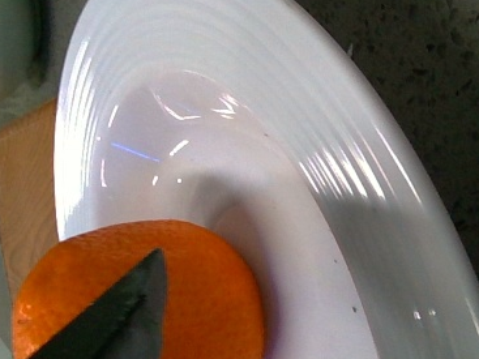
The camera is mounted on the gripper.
What is the current distance between the fingertips and the plate at (x=342, y=249)? Answer in a sentence. Measured from the fingertips, the plate at (x=342, y=249) is 1.0 centimetres away.
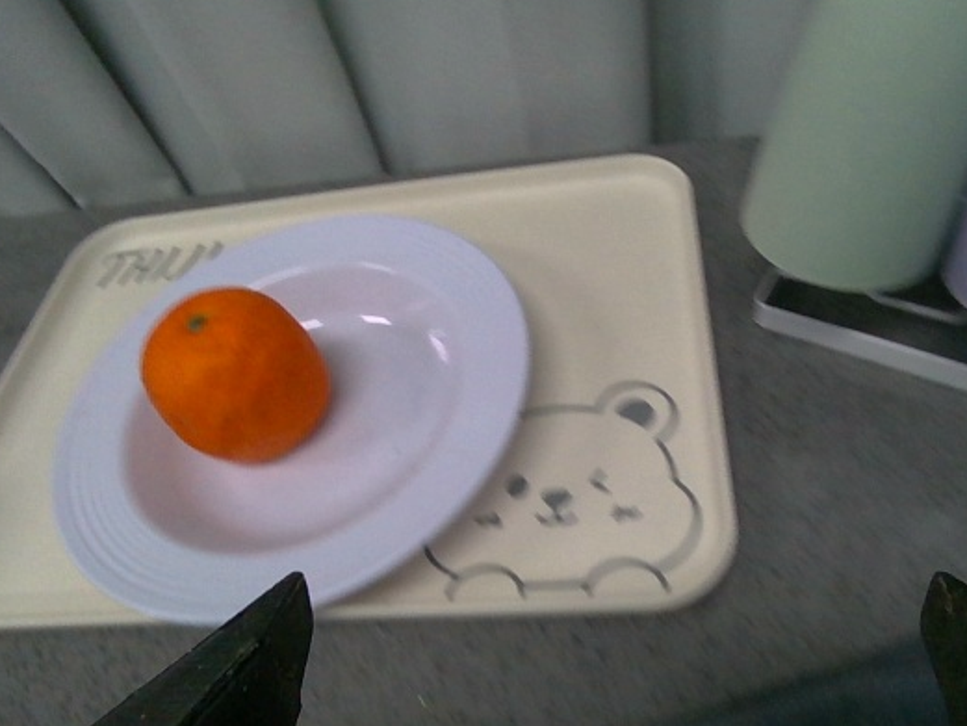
What is the current distance between the fingertips and the plate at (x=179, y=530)? Tell me briefly. Measured from the fingertips, the plate is 26.6 centimetres away.
